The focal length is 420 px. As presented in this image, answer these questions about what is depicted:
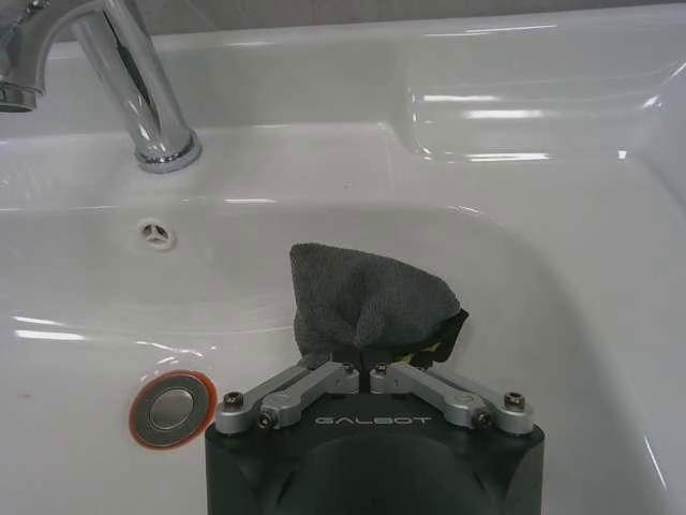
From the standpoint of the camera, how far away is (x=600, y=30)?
0.905ft

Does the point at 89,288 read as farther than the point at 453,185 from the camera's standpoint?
Yes

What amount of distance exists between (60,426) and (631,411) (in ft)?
1.25

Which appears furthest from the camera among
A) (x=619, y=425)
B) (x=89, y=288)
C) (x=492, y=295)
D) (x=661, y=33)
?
(x=89, y=288)

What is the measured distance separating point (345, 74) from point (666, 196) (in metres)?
0.23

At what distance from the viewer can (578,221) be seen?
24.7cm

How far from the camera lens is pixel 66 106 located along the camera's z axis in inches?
13.59

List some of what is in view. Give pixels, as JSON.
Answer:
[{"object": "bunched towel", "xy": [364, 300]}]

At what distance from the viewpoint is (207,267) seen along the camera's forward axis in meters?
0.32

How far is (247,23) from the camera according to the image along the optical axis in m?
0.32

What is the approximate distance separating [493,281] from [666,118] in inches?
6.82

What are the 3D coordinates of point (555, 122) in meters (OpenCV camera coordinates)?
(0.157, -0.097, 0.297)

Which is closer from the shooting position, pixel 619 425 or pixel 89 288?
pixel 619 425

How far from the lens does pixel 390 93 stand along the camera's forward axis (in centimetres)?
31.9

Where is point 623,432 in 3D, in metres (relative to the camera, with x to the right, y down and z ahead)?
(0.117, 0.072, 0.168)

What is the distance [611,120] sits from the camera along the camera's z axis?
11.56 inches

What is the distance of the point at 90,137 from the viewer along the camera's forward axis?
355mm

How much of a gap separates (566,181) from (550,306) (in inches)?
4.12
